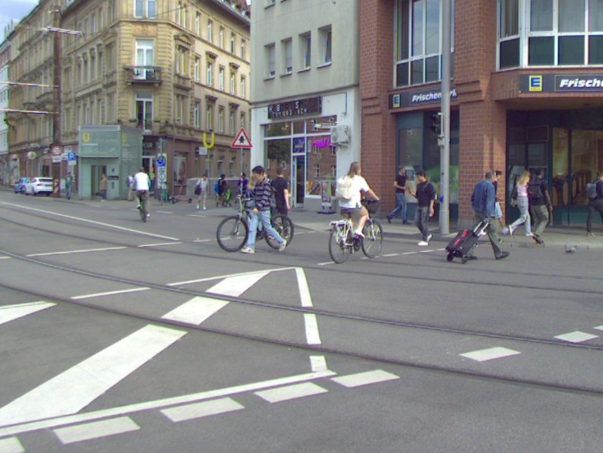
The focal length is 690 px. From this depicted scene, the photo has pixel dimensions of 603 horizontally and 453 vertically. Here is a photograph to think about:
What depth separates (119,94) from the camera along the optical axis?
158ft

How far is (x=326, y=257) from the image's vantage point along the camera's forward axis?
12870 millimetres

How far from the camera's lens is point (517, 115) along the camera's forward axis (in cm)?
2122

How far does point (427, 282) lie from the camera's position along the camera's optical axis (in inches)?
390

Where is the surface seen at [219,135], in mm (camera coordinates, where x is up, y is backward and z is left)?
(7483, -58861, 7050)

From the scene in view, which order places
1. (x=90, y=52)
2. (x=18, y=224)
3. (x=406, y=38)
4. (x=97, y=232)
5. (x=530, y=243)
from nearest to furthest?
(x=530, y=243) → (x=97, y=232) → (x=18, y=224) → (x=406, y=38) → (x=90, y=52)

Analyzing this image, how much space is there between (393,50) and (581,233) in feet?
29.0

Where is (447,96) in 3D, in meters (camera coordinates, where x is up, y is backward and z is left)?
(3.44, -18.58, -4.05)

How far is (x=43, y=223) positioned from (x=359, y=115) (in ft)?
35.6

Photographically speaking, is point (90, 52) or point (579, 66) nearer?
point (579, 66)

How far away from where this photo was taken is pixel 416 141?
967 inches

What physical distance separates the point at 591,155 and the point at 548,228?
14.1ft

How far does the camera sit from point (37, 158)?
74672 millimetres

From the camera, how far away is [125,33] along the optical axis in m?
47.8

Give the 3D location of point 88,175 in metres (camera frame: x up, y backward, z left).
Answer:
(3.08, -42.94, 13.16)

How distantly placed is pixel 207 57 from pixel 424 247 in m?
44.1

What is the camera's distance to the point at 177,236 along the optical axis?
16864 mm

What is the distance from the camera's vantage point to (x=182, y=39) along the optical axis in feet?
165

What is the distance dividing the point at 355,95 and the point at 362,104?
0.42m

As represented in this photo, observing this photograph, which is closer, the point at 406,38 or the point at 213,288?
the point at 213,288

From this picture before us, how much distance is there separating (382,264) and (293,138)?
16743mm

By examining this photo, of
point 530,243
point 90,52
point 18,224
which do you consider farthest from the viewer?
point 90,52
